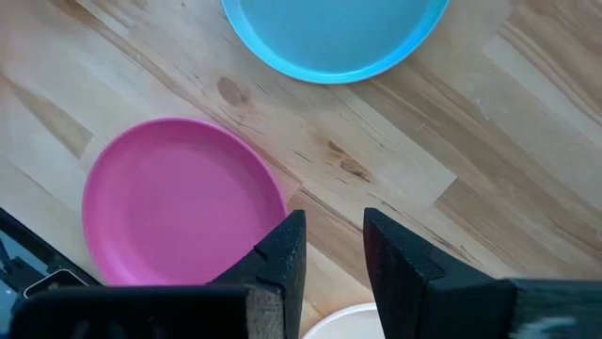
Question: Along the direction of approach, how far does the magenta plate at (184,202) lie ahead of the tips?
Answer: Approximately 16.9 centimeters.

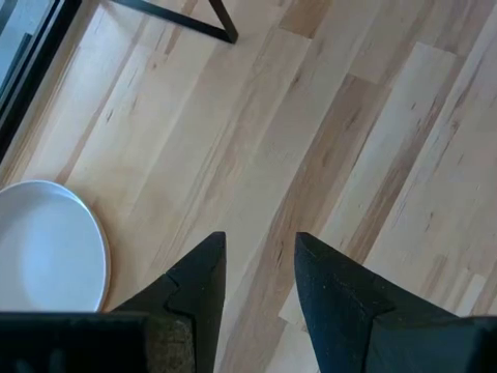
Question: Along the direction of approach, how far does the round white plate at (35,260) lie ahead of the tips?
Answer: Approximately 22.1 centimeters.

